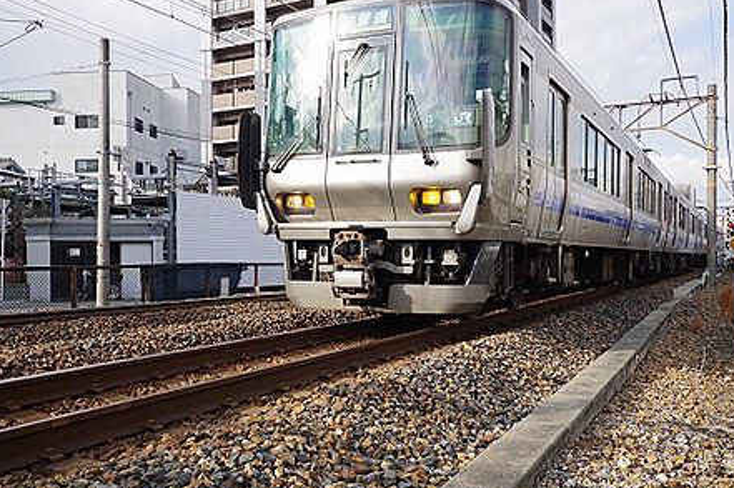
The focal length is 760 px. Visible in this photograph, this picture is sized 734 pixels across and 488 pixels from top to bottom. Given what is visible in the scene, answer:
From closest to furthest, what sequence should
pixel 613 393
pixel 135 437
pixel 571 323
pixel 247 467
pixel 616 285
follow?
pixel 247 467 → pixel 135 437 → pixel 613 393 → pixel 571 323 → pixel 616 285

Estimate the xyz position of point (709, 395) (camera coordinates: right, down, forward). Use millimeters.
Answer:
(2835, 1252, 6231)

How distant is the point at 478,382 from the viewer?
5833 millimetres

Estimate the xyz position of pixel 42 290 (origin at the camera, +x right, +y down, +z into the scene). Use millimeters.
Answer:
(-7068, 1018, 16649)

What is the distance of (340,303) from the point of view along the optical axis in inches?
318

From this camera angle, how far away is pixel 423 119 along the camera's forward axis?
7696 millimetres

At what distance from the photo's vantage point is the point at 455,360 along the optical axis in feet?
21.2

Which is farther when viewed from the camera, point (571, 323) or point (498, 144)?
point (571, 323)

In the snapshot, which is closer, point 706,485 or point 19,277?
point 706,485

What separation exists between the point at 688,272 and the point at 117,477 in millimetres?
39082

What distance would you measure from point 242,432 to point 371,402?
1.05m

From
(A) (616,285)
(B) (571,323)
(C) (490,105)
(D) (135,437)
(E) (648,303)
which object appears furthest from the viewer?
(A) (616,285)

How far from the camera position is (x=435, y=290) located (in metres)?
7.63

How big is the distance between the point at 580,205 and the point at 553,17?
50.0 m

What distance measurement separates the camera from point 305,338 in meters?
8.47

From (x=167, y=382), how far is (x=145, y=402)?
1.52 metres

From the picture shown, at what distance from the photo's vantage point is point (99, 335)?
9474mm

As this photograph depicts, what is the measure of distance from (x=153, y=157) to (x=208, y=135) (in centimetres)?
412

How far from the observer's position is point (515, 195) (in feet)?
26.9

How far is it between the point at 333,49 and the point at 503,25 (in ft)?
6.07

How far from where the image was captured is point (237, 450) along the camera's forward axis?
3797mm

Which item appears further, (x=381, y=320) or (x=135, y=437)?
(x=381, y=320)

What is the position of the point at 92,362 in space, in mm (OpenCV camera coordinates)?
(-2680, 1155, 7441)
